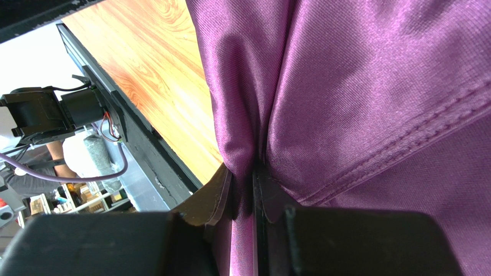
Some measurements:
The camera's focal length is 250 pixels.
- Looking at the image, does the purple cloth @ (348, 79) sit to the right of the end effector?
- Yes.
